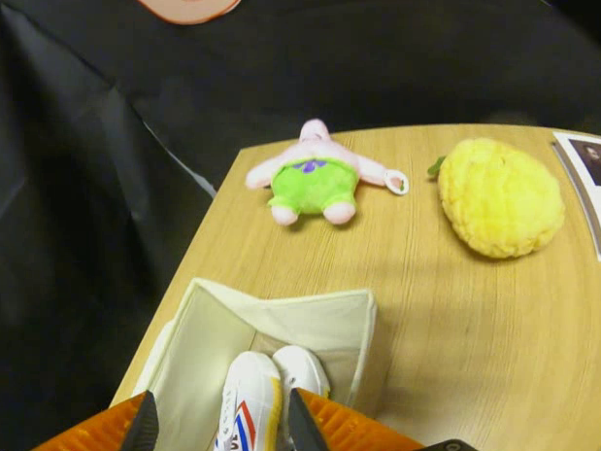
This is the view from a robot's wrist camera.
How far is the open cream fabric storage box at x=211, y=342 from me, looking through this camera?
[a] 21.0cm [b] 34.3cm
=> b
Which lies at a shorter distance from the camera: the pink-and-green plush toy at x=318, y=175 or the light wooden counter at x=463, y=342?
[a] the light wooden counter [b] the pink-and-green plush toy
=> a
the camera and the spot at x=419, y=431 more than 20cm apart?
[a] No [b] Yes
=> b
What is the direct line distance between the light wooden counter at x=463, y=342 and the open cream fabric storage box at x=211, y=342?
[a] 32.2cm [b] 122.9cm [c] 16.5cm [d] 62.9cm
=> a
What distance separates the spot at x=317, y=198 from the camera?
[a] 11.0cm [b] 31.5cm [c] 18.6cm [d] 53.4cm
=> d
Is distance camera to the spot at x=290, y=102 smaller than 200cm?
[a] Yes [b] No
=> a
